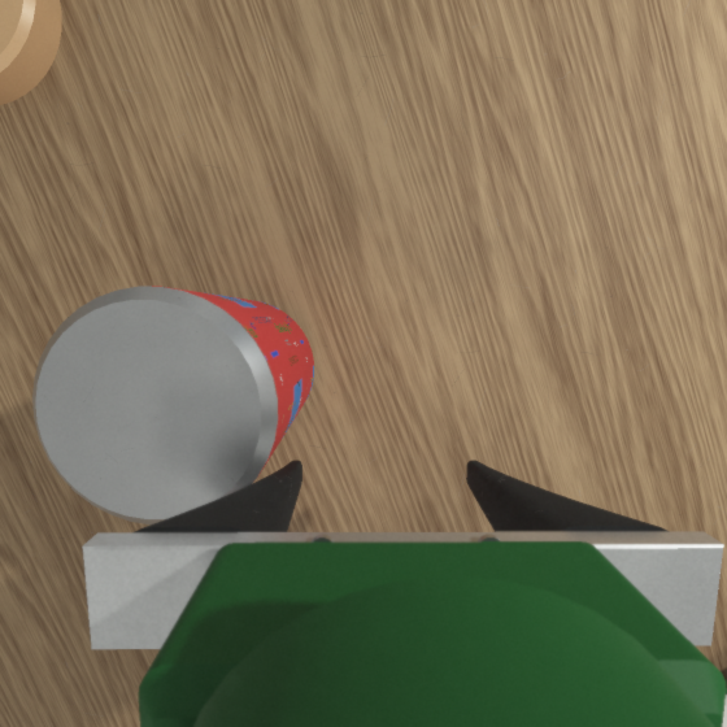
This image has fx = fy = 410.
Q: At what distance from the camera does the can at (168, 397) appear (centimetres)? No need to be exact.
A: Around 12 centimetres.
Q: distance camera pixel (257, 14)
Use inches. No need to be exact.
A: Depth: 8 inches.
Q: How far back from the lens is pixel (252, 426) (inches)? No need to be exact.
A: 5 inches, roughly.
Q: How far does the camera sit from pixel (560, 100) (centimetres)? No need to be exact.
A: Estimated at 22 centimetres.
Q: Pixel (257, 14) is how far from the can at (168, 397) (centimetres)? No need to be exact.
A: Close to 21 centimetres.
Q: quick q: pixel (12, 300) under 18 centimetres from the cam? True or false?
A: False.
